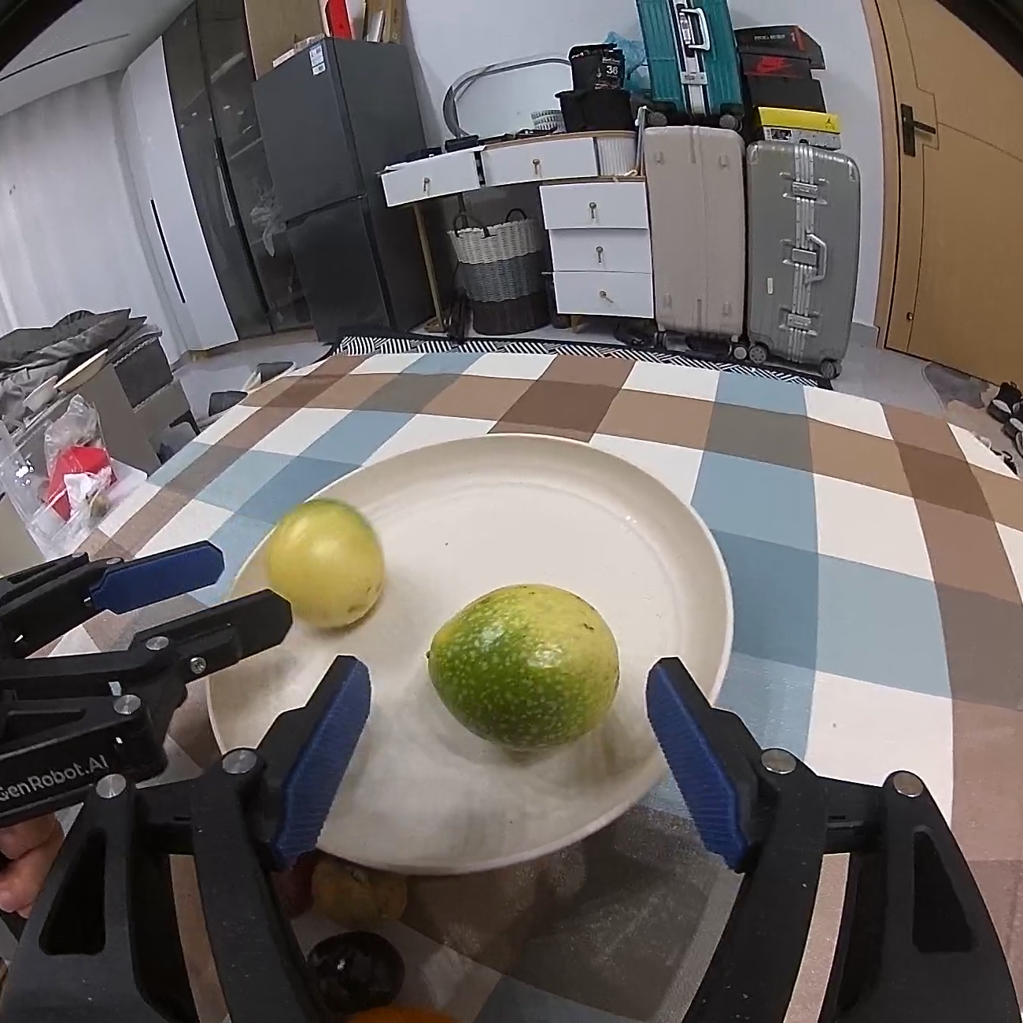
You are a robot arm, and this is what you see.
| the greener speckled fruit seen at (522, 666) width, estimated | 48 mm. |
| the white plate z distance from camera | 229 mm. |
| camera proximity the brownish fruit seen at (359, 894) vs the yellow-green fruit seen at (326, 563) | The brownish fruit. |
